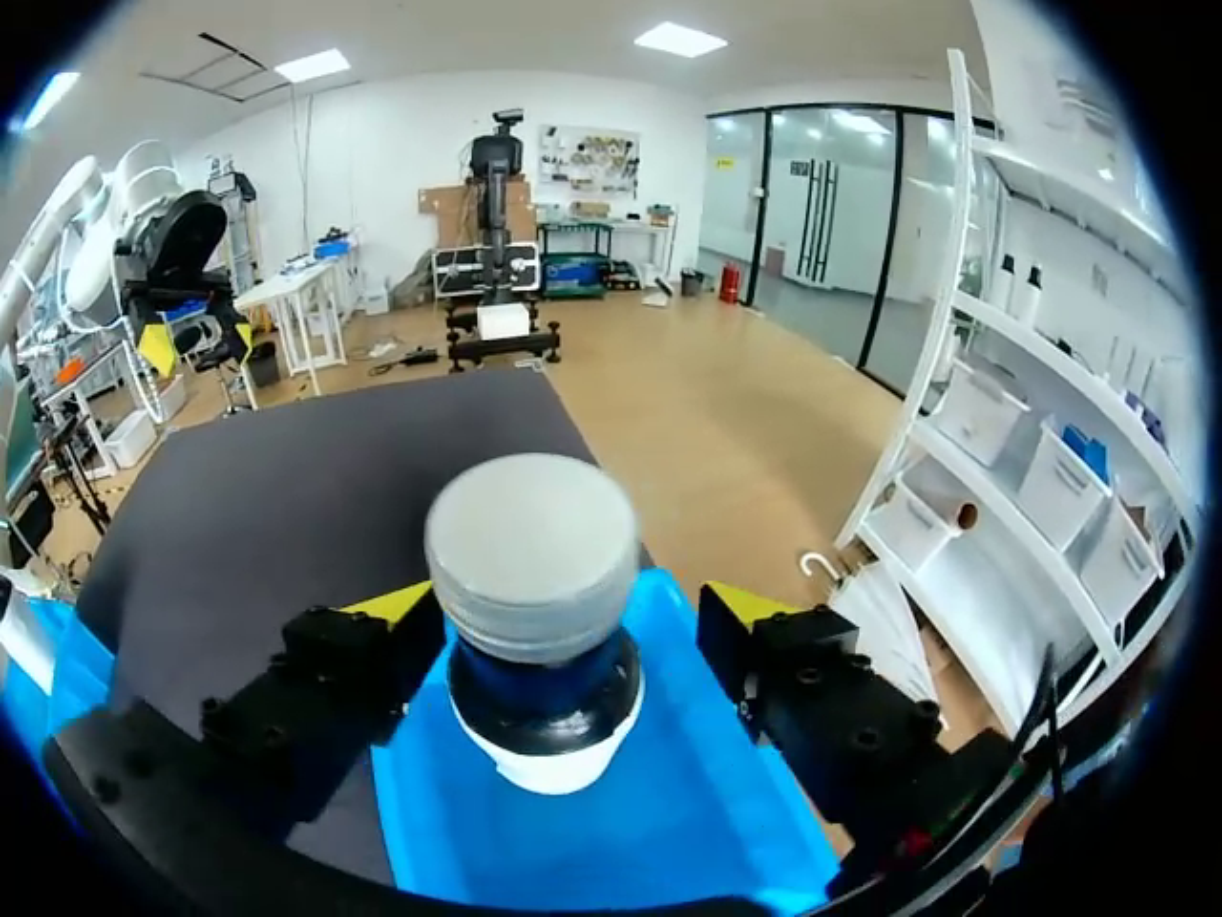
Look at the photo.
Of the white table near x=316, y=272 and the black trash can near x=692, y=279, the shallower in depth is the white table.
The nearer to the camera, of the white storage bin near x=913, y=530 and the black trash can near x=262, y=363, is the white storage bin.
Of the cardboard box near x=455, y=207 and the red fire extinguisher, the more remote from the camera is the red fire extinguisher.
